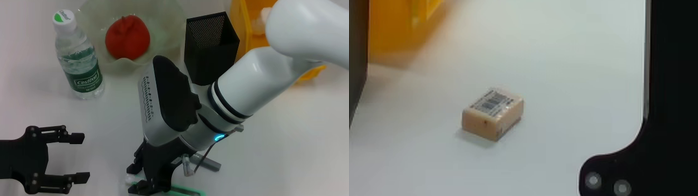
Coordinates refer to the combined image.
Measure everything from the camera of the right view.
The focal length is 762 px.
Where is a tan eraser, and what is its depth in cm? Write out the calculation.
Position in the image: (490, 113)
Edge pixels: (471, 133), (515, 95)
Size in the image = √((515 − 471)² + (133 − 95)²) = 58 px
Real size ≈ 3.3 cm
Distance from the camera = focal length × real size ÷ size in the image = 762 × 3.3 ÷ 58 = 43.4 cm
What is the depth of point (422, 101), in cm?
44.0
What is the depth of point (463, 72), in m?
0.476
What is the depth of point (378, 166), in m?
0.379
